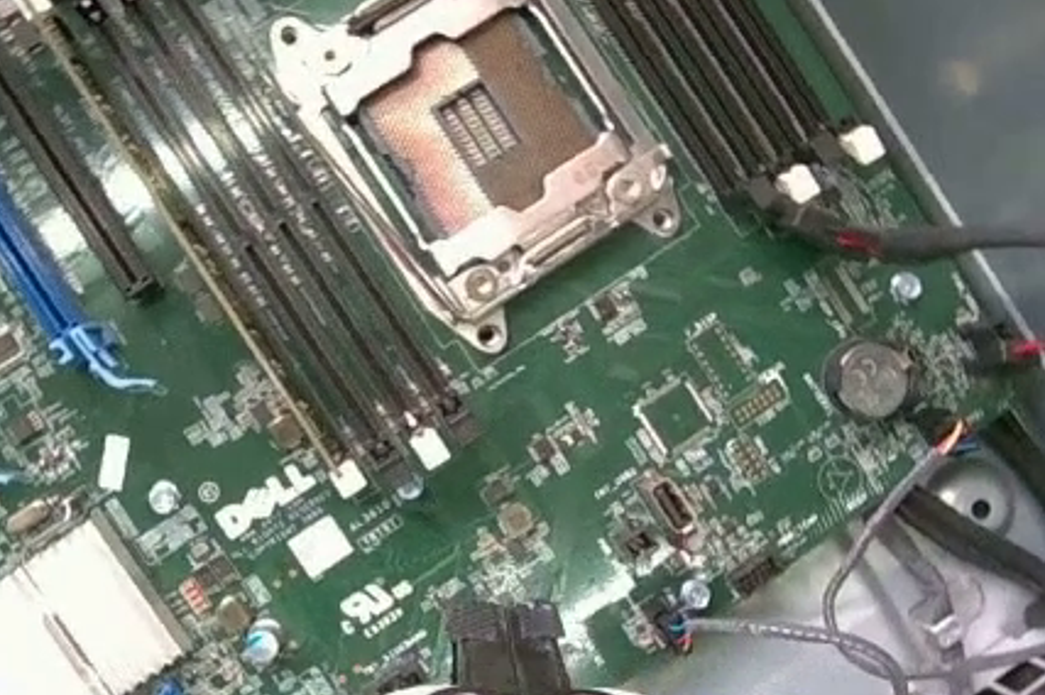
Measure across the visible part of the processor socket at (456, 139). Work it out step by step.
Actual size ≈ 7.8 cm
Endpoints: (357, 207), (595, 47)
Apparent size = √((595 − 357)² + (207 − 47)²) = 287 px
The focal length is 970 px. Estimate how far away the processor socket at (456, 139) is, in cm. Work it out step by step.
Distance from the camera = focal length × actual size / apparent size = 970 × 7.8 / 287 = 26.4 cm
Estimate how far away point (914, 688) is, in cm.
27.1
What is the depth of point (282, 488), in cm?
25.0
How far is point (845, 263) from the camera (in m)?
0.26
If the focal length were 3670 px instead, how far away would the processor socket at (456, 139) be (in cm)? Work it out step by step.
Distance from the camera = focal length × actual size / apparent size = 3670 × 7.8 / 287 = 99.7 cm
